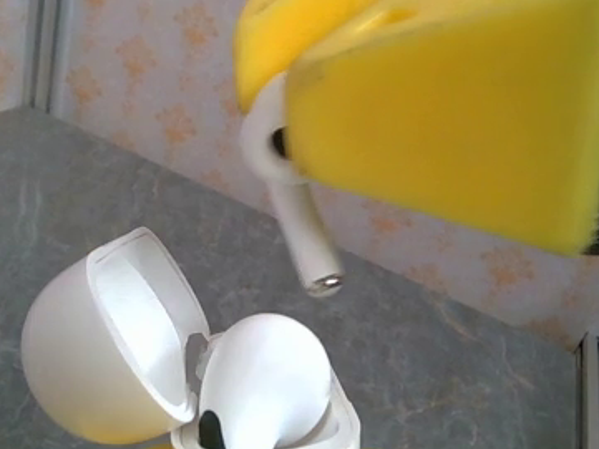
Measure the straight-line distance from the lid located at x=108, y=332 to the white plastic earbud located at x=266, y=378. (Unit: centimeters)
1.8 centimeters
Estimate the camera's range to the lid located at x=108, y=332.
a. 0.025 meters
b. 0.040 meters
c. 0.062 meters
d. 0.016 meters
c. 0.062 meters
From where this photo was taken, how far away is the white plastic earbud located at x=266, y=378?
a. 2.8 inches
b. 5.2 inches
a. 2.8 inches
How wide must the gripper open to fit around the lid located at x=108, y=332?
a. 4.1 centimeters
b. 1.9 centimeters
b. 1.9 centimeters
